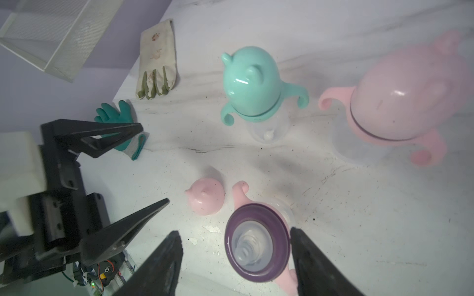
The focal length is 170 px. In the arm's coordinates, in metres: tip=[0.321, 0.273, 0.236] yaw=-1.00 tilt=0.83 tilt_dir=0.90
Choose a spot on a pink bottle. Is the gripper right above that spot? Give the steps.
Pink bottle: at (417, 86)
Going straight down, the gripper lands at: (259, 224)
Gap right in the picture ≈ 0.119 m
Gap up in the picture ≈ 0.090 m
Picture right, in the arm's axes = (cos(yaw), sin(yaw)) = (cos(-1.00), sin(-1.00)) = (0.540, -0.841)
Picture up, in the arm's axes = (-sin(yaw), cos(yaw)) = (0.841, 0.540)
Move = gap right * picture right + gap up * picture up = 0.119 * (0.540, -0.841) + 0.090 * (0.841, 0.540) = (0.140, -0.051) m
Goal = tip + move = (0.321, 0.273) + (0.140, -0.051) = (0.461, 0.222) m
Length of the move = sqrt(0.140^2 + (-0.051)^2) = 0.149 m
Lined up (within 0.02 m)? 0.149 >= 0.02, so no
